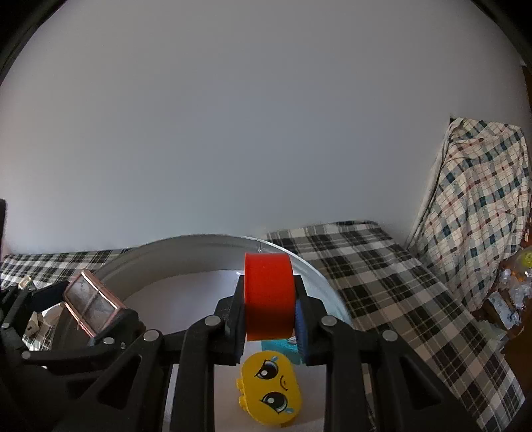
> With axes x right, y up, z forward, give the vector in cm that goes from the camera to the red tape roll.
(0.0, -2.5, 10.0)
